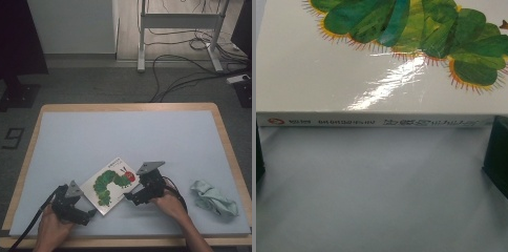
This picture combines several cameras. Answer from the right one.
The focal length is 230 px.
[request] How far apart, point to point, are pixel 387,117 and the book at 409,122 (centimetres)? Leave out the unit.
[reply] 1.0
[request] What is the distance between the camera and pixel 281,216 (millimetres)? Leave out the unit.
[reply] 86
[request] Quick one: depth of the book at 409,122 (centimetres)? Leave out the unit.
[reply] 9.0
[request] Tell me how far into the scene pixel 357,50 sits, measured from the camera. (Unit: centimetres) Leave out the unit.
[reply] 8.9
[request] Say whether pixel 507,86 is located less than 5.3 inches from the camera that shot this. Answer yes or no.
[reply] yes
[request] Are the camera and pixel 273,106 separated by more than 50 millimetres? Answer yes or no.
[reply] yes
